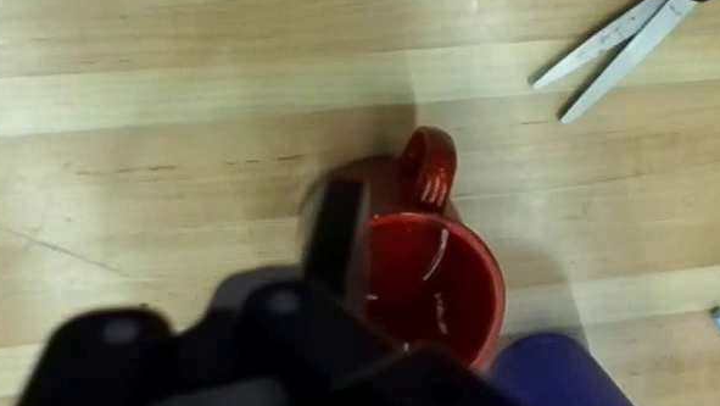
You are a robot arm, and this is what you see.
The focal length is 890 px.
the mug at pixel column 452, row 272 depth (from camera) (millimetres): 420
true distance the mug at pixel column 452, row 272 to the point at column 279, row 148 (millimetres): 101
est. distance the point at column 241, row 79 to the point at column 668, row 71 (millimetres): 208
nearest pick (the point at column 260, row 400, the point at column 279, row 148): point at column 260, row 400
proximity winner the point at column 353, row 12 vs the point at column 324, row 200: point at column 324, row 200
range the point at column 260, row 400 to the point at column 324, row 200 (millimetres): 41
